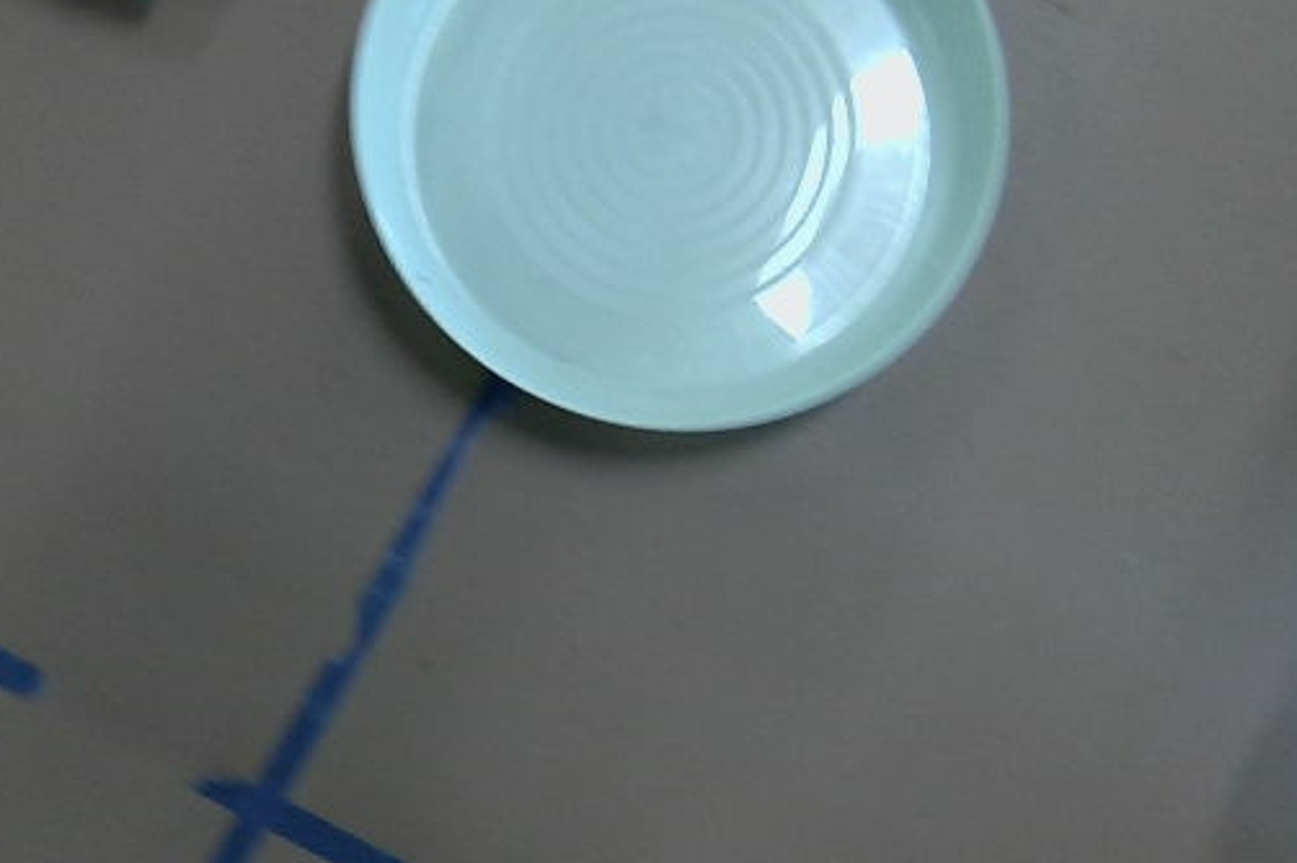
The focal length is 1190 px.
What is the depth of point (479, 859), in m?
0.340
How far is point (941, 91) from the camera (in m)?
0.352
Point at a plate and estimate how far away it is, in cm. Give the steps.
Pixel: (680, 135)
Opposite edges: (355, 161), (1003, 161)
Size in the image = 1003 - 355 = 648 px
Real size ≈ 18.7 cm
Distance from the camera = focal length · real size / size in the image = 1190 · 18.7 / 648 = 34.3 cm
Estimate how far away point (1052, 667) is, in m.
0.351
